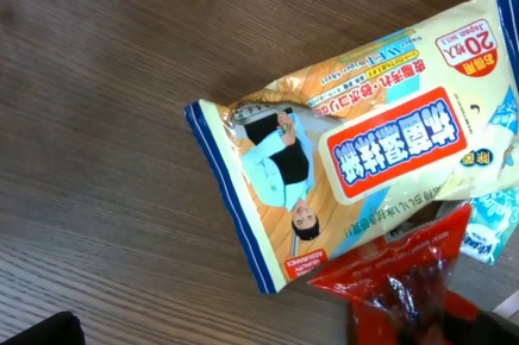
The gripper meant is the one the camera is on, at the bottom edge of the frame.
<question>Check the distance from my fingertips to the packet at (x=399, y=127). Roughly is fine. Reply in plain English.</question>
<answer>The Euclidean distance from the gripper fingertips to the packet at (x=399, y=127) is 184 millimetres.</answer>
